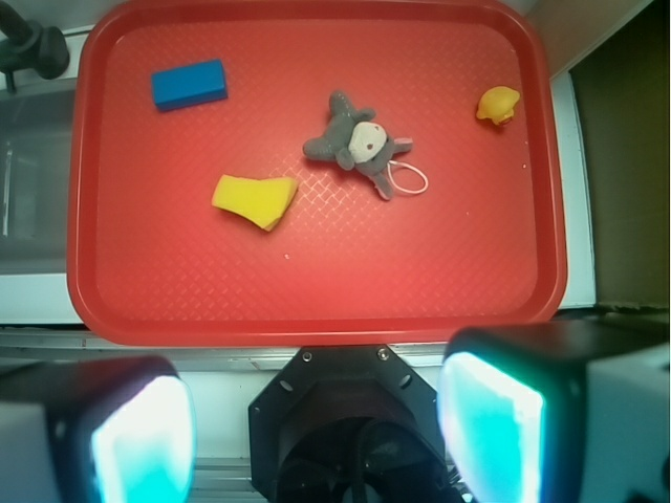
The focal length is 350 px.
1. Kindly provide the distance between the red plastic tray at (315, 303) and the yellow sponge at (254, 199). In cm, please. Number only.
9.9
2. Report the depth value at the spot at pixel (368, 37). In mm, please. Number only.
300
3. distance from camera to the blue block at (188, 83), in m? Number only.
0.288
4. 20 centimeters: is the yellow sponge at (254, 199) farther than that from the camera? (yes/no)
Yes.
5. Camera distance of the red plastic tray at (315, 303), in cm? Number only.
28.8
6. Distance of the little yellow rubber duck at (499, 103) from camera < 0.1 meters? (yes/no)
No.
